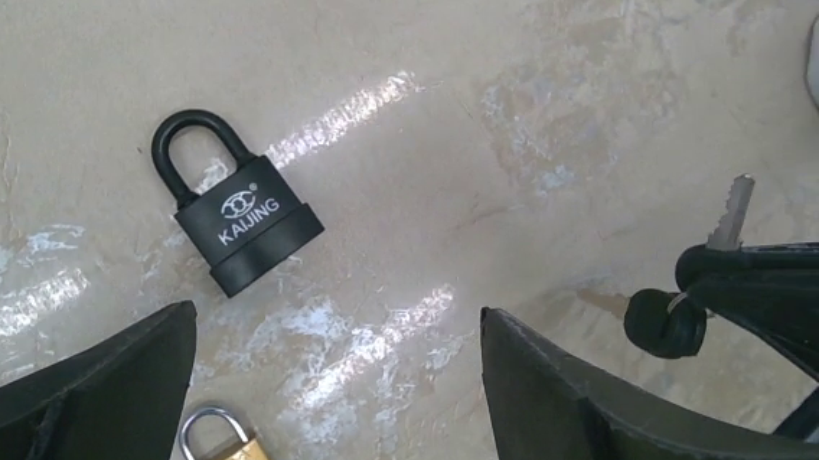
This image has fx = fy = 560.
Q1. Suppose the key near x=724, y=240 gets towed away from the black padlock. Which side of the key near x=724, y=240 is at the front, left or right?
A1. right

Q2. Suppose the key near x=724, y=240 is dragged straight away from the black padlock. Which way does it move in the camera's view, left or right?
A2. right

